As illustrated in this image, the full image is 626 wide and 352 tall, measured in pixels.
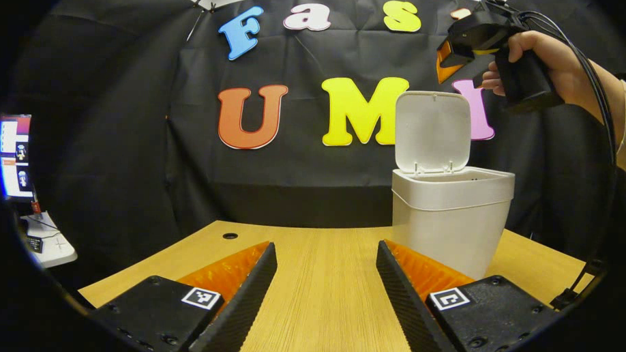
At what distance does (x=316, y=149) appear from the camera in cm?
75.5

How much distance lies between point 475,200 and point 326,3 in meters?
1.068

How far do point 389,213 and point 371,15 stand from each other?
0.951 metres

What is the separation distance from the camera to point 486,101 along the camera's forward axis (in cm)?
62.6

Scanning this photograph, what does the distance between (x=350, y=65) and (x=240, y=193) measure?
69.3 cm

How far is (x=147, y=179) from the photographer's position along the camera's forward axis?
66.5 cm

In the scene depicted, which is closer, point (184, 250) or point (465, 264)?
point (465, 264)

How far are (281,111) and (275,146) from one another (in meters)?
0.150

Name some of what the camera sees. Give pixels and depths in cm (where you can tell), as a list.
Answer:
- small white stand (52, 247)
- white desktop bin (451, 215): 25.3 cm
- lit screen (14, 154)
- wooden table (321, 314): 31.6 cm

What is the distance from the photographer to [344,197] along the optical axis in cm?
73.8

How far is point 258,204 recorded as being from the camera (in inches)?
30.86

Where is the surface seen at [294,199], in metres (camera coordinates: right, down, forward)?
(-0.067, 0.095, 0.763)

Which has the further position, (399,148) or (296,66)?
(296,66)

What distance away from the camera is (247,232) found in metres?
0.688

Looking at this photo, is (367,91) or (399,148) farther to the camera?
(367,91)

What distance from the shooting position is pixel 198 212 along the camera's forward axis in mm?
818

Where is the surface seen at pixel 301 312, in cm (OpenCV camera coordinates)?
(-2.7, 28.2, 32.1)

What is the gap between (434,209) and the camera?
0.258 m
